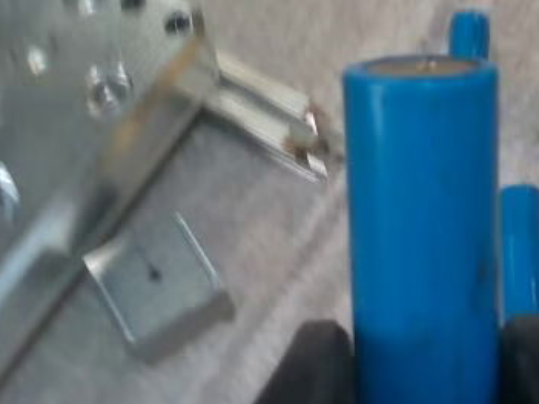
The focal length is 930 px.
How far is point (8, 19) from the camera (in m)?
0.376
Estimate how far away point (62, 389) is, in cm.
36.3
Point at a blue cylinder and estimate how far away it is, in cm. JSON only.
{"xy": [419, 112], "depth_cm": 8.5}
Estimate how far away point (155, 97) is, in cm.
36.4
